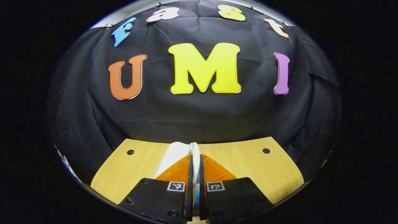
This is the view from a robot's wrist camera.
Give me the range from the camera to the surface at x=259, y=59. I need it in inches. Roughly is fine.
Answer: about 15 in
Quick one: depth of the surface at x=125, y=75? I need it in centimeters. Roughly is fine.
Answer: about 42 cm
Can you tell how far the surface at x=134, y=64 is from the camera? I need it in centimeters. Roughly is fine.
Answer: about 40 cm
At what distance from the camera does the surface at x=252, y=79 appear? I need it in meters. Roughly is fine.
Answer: about 0.43 m
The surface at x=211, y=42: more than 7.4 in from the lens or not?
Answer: yes
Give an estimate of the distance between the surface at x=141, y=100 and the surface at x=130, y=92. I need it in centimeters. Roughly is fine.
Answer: about 10 cm
